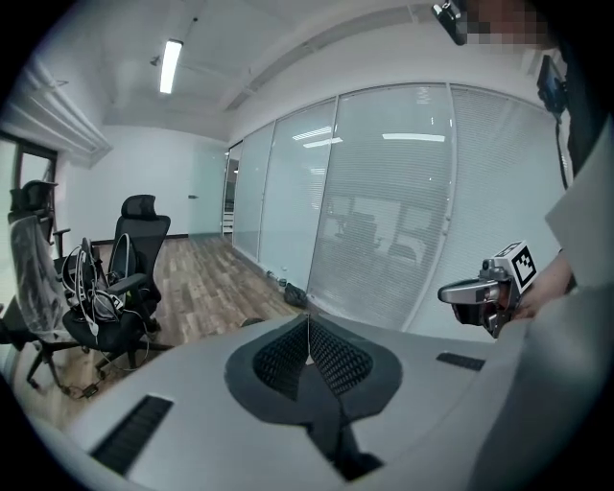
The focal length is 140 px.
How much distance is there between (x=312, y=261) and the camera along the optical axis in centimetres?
165.1

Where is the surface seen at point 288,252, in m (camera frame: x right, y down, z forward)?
(-0.244, 0.078, 1.886)

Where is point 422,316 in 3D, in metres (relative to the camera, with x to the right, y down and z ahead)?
(0.970, 0.591, 0.959)

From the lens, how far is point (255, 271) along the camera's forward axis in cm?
219.2

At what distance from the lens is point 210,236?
11.331 feet

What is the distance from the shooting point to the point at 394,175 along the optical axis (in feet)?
3.293

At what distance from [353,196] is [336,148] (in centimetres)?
55.4

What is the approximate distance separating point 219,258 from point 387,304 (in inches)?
103.21

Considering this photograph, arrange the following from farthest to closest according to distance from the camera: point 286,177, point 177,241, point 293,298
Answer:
point 177,241 > point 286,177 > point 293,298

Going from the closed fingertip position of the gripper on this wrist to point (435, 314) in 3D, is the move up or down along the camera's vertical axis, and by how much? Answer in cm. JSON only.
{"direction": "down", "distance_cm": 49.7}

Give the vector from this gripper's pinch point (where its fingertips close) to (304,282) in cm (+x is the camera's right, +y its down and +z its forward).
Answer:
(-3.6, 38.3, 163.2)

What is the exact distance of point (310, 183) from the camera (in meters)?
1.555

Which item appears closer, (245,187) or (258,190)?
(258,190)

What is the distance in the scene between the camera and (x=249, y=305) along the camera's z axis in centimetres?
145.0

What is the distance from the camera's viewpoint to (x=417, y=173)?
88.7 cm

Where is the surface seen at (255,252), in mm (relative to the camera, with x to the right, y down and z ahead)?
(-893, 104, 2451)

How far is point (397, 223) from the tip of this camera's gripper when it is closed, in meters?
1.204

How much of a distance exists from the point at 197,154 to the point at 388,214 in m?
4.031

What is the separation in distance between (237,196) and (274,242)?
1.563m

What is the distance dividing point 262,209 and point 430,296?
7.643 feet

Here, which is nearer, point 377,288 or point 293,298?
point 377,288

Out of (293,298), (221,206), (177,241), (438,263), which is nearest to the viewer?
(438,263)

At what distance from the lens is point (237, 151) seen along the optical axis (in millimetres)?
3017

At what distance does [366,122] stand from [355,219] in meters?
0.950

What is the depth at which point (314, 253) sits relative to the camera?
162.4cm

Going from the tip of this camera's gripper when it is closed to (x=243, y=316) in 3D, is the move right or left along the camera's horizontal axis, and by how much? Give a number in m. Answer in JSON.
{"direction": "left", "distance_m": 0.626}

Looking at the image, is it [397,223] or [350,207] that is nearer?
[397,223]
